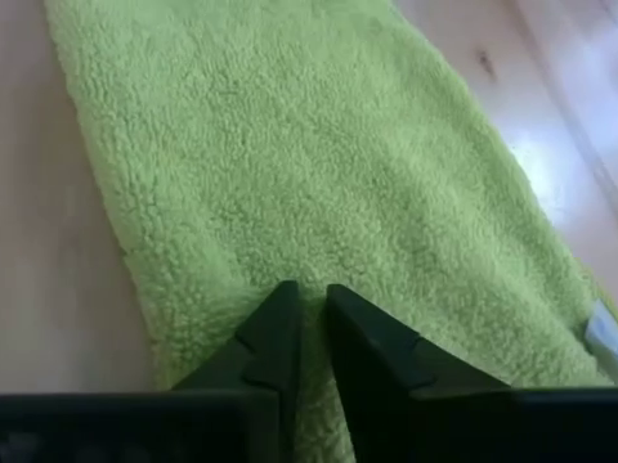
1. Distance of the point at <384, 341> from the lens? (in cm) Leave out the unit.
7.5
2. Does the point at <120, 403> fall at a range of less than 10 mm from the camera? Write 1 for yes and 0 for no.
0
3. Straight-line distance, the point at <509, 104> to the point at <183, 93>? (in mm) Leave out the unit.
138
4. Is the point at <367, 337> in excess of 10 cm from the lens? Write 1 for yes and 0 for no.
0
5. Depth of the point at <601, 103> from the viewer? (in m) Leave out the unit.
0.210
